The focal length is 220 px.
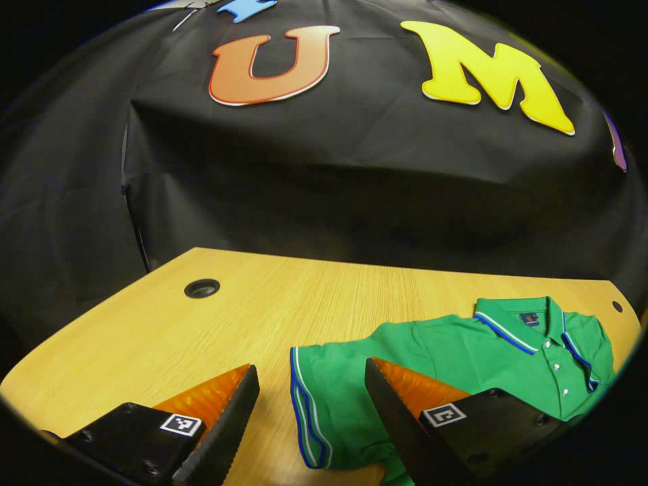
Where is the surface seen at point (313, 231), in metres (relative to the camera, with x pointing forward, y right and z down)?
(0.411, -0.020, -0.026)

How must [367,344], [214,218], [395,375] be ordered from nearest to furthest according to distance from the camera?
1. [395,375]
2. [367,344]
3. [214,218]

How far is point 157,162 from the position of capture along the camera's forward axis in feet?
1.250

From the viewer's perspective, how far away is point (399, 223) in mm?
371

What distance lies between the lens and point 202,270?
1.129ft

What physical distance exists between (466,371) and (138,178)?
748 millimetres

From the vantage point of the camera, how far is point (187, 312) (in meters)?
0.229

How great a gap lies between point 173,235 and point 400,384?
58.5 centimetres

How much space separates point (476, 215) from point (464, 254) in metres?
0.091

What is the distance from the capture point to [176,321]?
8.13 inches

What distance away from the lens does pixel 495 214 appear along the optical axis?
31.0 cm

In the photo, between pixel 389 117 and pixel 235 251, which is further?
pixel 235 251

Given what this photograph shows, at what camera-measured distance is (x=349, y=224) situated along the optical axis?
1.282 ft

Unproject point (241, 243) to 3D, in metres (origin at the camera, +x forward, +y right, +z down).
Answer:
(0.450, -0.181, 0.000)

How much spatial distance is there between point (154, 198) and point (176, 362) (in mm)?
481

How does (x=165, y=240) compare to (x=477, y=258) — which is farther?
(x=165, y=240)

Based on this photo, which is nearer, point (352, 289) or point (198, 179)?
point (352, 289)

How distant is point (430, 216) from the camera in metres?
0.351

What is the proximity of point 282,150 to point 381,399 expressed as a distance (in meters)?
0.402

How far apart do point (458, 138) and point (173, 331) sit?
0.529 m

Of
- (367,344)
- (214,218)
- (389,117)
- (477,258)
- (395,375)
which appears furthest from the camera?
(214,218)

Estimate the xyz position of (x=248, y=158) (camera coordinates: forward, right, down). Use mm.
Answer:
(364, -142, -184)

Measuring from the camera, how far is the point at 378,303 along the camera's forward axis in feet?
0.875
